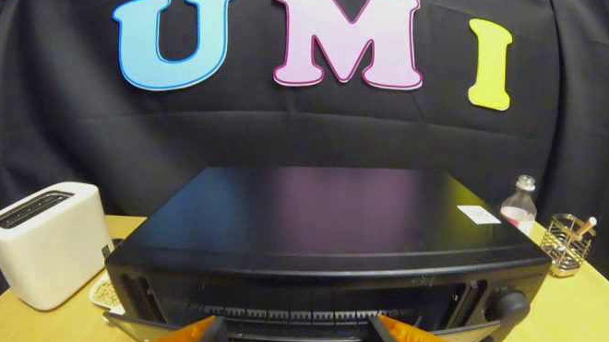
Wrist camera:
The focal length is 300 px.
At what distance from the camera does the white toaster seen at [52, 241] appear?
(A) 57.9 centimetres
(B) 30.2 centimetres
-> B
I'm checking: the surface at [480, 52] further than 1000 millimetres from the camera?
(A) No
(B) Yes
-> A
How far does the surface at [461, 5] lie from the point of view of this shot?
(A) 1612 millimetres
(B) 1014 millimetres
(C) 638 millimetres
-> C
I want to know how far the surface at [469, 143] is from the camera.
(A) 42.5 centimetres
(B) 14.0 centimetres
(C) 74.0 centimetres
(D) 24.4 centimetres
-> C
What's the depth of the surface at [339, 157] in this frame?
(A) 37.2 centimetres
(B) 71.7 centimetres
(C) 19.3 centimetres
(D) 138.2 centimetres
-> B
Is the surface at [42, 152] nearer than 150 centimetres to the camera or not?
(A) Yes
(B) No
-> A
